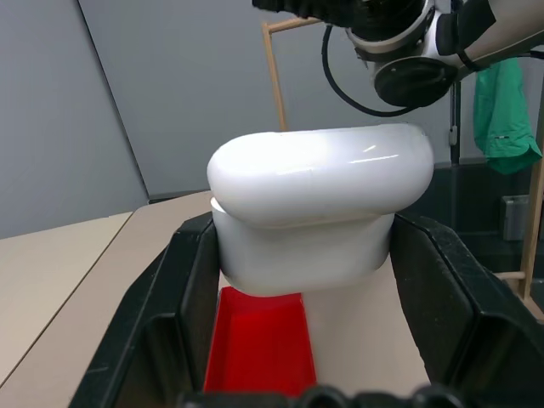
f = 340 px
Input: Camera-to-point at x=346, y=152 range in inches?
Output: 2.9 in, roughly.
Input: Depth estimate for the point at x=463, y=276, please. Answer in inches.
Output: The point at x=463, y=276 sits about 2.5 in away.
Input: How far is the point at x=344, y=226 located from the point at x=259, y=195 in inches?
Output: The distance is about 1.0 in.
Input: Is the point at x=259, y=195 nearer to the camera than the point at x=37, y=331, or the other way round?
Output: Pretty sure it's the point at x=259, y=195.
